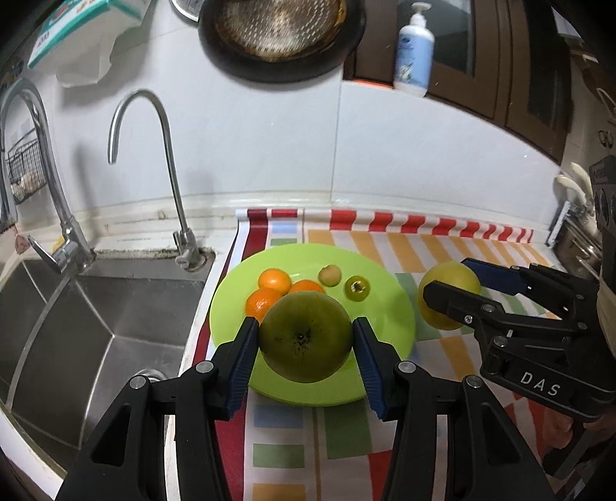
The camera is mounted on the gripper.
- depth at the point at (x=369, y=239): 38.5 cm
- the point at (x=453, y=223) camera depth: 39.4 cm
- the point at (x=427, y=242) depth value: 38.9 cm
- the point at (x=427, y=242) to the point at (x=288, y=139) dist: 29.7 cm
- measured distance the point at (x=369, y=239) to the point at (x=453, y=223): 18.6 cm
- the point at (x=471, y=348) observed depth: 22.0 cm
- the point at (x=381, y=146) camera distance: 33.2 cm
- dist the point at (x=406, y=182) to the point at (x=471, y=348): 28.8 cm
